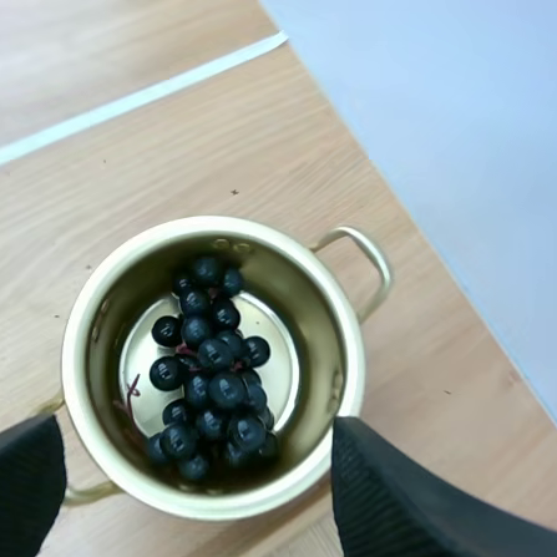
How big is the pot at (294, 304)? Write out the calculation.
True size ≈ 16.4 cm
Opposite edges: (197, 519), (230, 218)
Apparent size = √((230 - 197)² + (519 - 218)²) = 303 px
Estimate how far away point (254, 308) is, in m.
0.339
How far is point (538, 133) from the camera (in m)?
0.260
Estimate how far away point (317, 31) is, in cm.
37.7
